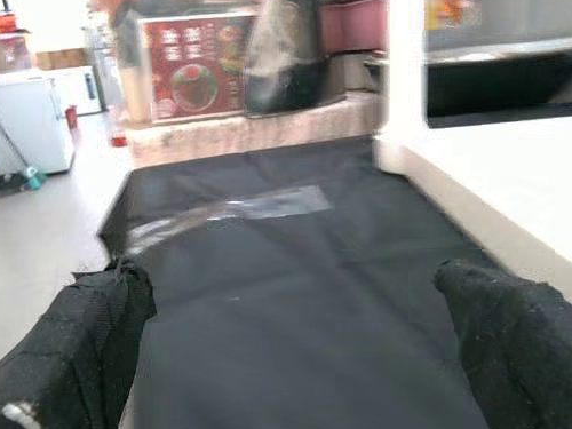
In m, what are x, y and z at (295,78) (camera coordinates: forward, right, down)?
(0.940, 0.019, -0.269)

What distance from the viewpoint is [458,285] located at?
99 mm

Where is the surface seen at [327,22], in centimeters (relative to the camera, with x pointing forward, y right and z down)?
(98.6, 8.6, -39.7)

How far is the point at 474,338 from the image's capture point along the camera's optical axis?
91mm

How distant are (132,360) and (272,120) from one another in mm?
872

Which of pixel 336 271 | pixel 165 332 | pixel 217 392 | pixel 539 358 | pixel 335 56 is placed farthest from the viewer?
pixel 335 56

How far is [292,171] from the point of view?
20.32 inches

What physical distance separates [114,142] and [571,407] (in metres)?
0.883

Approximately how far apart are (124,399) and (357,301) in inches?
7.64

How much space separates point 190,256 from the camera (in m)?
0.331

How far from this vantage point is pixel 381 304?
0.258 meters

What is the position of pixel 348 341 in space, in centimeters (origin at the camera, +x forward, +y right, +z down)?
(23.1, 3.1, 6.3)

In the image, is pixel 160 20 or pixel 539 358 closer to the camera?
pixel 539 358

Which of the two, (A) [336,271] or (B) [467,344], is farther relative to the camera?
(A) [336,271]

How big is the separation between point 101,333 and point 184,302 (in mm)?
206

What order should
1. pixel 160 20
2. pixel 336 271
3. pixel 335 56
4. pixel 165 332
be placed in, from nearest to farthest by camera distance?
1. pixel 165 332
2. pixel 336 271
3. pixel 160 20
4. pixel 335 56

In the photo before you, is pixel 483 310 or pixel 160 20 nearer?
pixel 483 310

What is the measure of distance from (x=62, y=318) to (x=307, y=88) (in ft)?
3.066

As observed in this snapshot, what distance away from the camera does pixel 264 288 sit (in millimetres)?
283

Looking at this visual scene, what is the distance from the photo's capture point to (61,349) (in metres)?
0.065

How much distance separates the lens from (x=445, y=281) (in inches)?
4.16

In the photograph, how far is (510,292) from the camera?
0.080 meters

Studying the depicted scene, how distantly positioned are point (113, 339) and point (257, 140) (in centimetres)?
87.1
